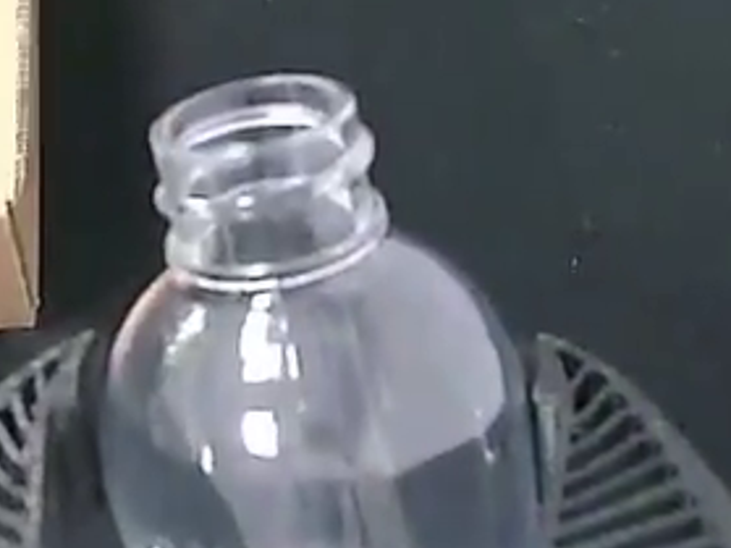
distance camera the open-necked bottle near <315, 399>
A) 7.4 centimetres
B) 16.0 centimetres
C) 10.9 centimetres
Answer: C
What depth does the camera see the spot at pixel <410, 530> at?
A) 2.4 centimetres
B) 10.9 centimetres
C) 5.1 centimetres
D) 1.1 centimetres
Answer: B
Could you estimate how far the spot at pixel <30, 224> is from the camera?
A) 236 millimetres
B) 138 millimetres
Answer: A
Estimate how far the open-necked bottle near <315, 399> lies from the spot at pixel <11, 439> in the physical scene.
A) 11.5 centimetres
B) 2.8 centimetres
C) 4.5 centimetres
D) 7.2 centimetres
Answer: B
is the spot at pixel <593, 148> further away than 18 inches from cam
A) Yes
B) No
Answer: B
